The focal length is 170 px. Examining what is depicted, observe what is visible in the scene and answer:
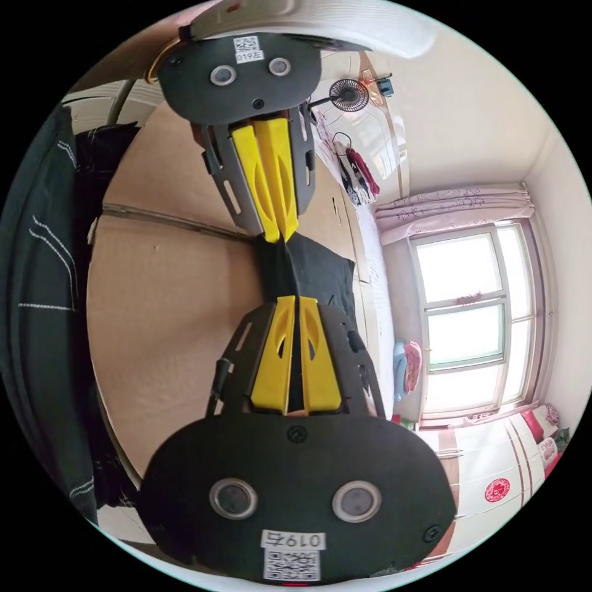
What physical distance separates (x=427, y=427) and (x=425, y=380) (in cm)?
126.2

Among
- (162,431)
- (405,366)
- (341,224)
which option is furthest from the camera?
(405,366)

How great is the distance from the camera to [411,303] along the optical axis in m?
3.485

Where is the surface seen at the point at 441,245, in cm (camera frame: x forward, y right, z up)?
(329.8, 367.8, 141.1)

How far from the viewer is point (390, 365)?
2.423 metres

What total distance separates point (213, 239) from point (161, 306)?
149mm

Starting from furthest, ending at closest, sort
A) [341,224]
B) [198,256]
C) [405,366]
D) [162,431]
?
[405,366]
[341,224]
[198,256]
[162,431]

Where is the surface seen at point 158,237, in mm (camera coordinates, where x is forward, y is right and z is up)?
(200, -200, 95)

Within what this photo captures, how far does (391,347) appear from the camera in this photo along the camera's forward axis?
9.073 ft

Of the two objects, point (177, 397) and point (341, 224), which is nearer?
point (177, 397)

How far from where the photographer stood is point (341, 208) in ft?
3.596

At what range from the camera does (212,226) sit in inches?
10.94

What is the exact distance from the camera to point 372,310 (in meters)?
1.369

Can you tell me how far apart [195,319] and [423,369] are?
15.226 feet

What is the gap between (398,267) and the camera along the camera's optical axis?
141.75 inches

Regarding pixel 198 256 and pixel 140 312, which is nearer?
pixel 140 312

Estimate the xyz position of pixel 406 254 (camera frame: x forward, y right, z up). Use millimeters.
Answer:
(3497, 2619, 1105)

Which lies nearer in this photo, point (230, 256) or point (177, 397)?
point (177, 397)

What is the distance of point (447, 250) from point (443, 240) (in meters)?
0.268

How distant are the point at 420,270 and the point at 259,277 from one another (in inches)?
176.86

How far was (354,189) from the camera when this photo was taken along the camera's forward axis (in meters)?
1.560

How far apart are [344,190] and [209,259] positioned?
1.568 m

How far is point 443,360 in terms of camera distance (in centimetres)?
323.9
